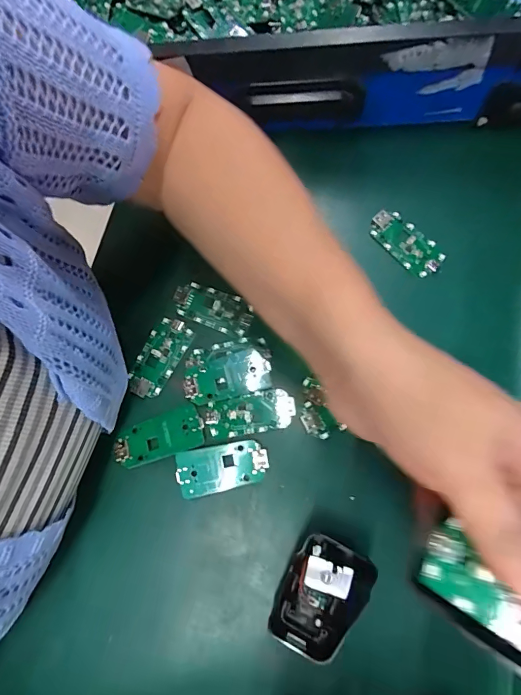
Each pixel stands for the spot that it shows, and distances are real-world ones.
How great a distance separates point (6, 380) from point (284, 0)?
1.300 feet

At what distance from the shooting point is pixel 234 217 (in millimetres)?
216

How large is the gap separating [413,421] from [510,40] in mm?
291

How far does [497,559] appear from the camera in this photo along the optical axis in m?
0.14

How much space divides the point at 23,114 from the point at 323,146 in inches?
9.76

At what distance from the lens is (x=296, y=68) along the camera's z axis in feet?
0.93

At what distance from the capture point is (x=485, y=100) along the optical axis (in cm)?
31.3

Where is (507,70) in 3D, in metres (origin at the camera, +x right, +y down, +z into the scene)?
(0.181, -0.203, 0.288)

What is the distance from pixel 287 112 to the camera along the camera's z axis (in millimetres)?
317

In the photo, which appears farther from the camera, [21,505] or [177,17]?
[177,17]

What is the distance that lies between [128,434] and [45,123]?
0.646 ft

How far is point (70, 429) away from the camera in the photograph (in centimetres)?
22.0

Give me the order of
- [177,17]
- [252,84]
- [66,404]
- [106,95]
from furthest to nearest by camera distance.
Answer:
[177,17], [252,84], [66,404], [106,95]

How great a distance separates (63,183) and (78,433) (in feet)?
0.45

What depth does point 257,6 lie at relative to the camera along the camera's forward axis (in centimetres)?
35.8

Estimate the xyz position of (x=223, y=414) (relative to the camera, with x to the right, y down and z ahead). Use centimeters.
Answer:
(-2.7, 4.9, 28.7)

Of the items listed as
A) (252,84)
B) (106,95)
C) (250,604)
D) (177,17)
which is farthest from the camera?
(177,17)

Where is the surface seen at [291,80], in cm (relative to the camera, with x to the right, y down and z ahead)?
(2.3, -19.8, 29.1)

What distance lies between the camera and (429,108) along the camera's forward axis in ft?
1.06

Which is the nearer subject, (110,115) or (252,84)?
(110,115)

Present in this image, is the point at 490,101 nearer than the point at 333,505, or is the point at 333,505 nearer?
the point at 333,505

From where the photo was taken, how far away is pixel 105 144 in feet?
0.64

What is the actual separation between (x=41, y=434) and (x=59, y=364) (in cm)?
4.5
